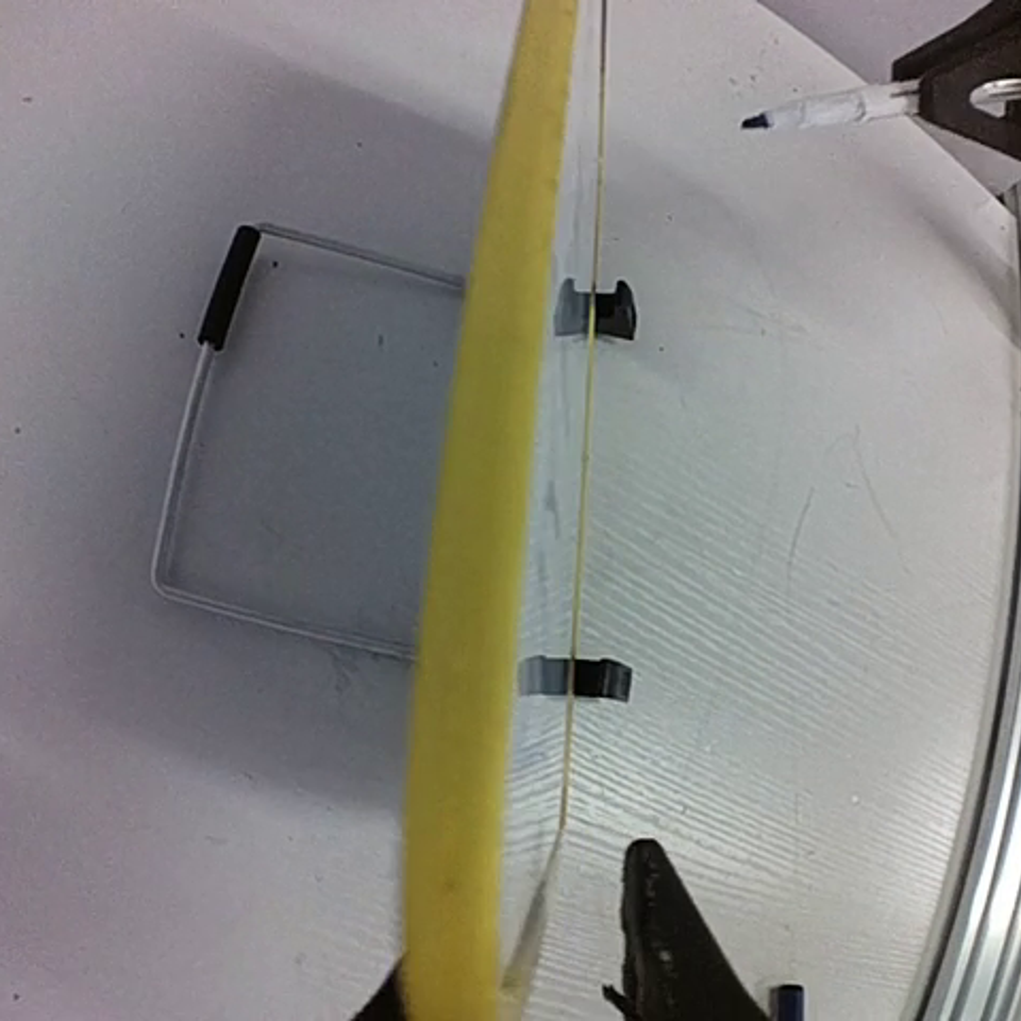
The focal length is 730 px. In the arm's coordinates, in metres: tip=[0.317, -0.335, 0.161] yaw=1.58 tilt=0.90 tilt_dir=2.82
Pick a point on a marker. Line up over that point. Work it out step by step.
Marker: at (845, 103)
Where the gripper would land: (400, 812)
Gap right in the image ~ 0.069 m
Gap up in the image ~ 0.171 m
Image right, in the arm's axes = (cos(yaw), sin(yaw)) = (cos(1.58), sin(1.58)) = (-0.009, 1.000)
Image up, in the arm's axes = (-sin(yaw), cos(yaw)) = (-1.000, -0.009)
Move = gap right * image right + gap up * image up = 0.069 * (-0.009, 1.000) + 0.171 * (-1.000, -0.009) = (-0.172, 0.067) m
Target = tip + move = (0.317, -0.335) + (-0.172, 0.067) = (0.145, -0.268) m
Length of the move = sqrt((-0.172)**2 + 0.067**2) = 0.185 m
Lined up to begin with (within 0.02 m)? 0.185 >= 0.02, so no
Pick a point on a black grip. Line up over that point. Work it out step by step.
Black grip: at (230, 288)
Where the gripper would land: (400, 812)
Gap right in the image ~ -0.087 m
Gap up in the image ~ 0.184 m
Image right, in the arm's axes = (cos(yaw), sin(yaw)) = (cos(1.58), sin(1.58)) = (-0.009, 1.000)
Image up, in the arm's axes = (-sin(yaw), cos(yaw)) = (-1.000, -0.009)
Move = gap right * image right + gap up * image up = -0.087 * (-0.009, 1.000) + 0.184 * (-1.000, -0.009) = (-0.183, -0.089) m
Target = tip + move = (0.317, -0.335) + (-0.183, -0.089) = (0.134, -0.424) m
Length of the move = sqrt((-0.183)**2 + (-0.089)**2) = 0.203 m
Lined up to begin with (within 0.02 m)? 0.203 >= 0.02, so no
